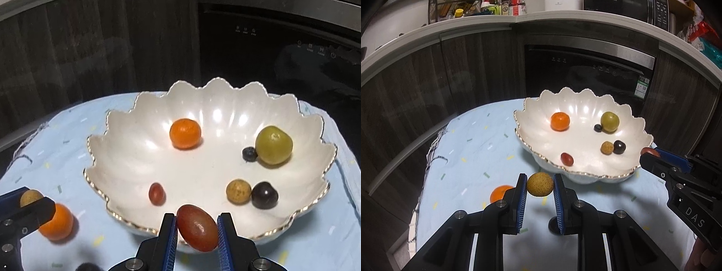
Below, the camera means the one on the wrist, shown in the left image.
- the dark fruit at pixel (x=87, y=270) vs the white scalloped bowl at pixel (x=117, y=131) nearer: the dark fruit
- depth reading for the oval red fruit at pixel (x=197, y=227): 4 in
